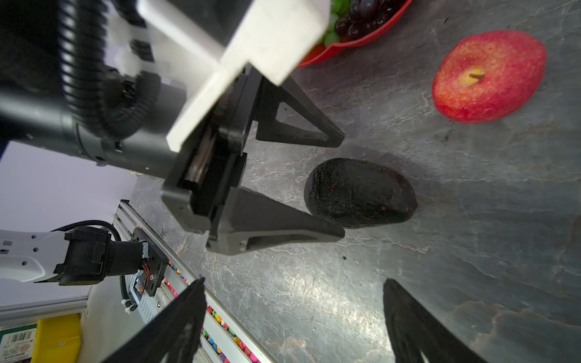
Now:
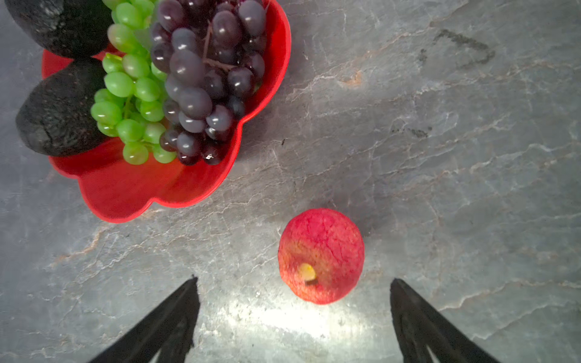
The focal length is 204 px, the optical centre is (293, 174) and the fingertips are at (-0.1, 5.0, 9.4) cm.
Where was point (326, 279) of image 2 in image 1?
[498, 67]
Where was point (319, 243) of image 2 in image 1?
[496, 38]
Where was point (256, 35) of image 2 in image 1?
out of view
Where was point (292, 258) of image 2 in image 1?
[456, 63]
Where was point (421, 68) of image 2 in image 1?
out of view
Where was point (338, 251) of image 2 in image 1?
[519, 41]
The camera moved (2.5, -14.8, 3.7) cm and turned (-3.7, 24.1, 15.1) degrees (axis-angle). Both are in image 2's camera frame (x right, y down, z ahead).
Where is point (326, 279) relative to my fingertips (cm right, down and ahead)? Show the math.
In image 1: (498, 67)
Lens distortion: small
Without the rotation = (498, 67) rotated by (3.7, -24.1, -15.1) degrees = (350, 46)
Parallax in y = 46 - 279 = -233 px
Pixels from centre = 46 - 174 = -128 px
Depth = (focal length × move down - pixels from centre × move ahead) / parallax = (204 × (-14.8) - (-128) × 3.7) / (-233) = (-3019.2 - (-473.6)) / (-233) = -2545.6 / (-233) = 10.9 cm
Right of the camera ≈ 1.8 cm
Down from the camera ≈ 5.3 cm
From the fingertips = (right, down, depth) - fingertips = (1.8, 5.3, 10.9) - (-0.1, 5.0, 9.4) = (1.9, 0.3, 1.5) cm
Between the fingers? maybe
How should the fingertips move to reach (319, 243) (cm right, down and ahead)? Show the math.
In image 1: (496, 38)
Lens distortion: small
Without the rotation = (496, 38) rotated by (3.7, -24.1, -15.1) degrees = (344, 22)
Parallax in y = 22 - 243 = -221 px
Pixels from centre = 22 - 174 = -152 px
Depth = (focal length × move down - pixels from centre × move ahead) / parallax = (204 × (-14.8) - (-152) × 3.7) / (-221) = (-3019.2 - (-562.4)) / (-221) = -2456.8 / (-221) = 11.1 cm
Right of the camera ≈ 1.4 cm
Down from the camera ≈ 3.5 cm
From the fingertips = (right, down, depth) - fingertips = (1.4, 3.5, 11.1) - (-0.1, 5.0, 9.4) = (1.5, -1.5, 1.7) cm
Between the fingers? no
